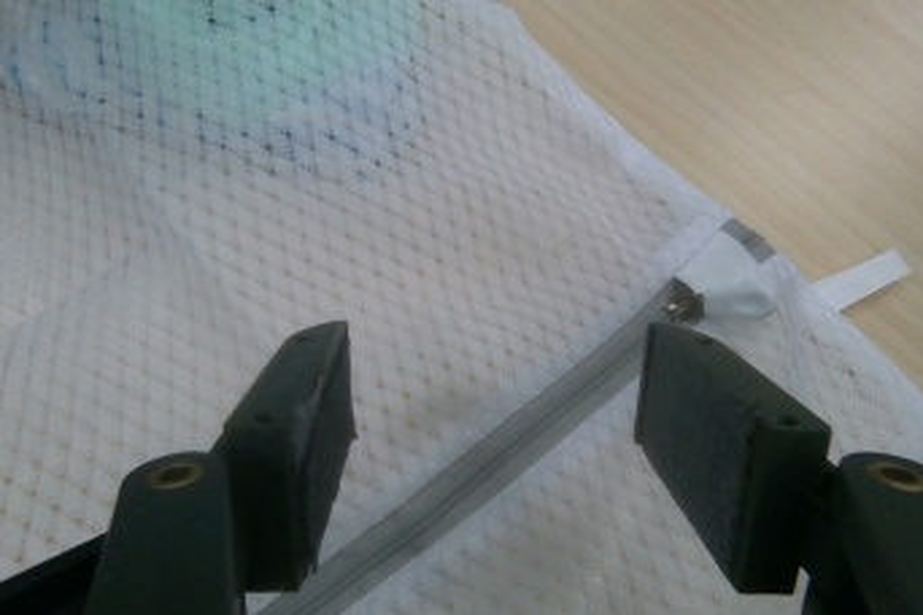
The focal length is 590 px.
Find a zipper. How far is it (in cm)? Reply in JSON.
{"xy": [484, 470], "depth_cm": 16.0}
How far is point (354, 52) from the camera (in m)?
0.198
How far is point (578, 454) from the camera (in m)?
0.164
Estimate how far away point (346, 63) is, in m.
0.197
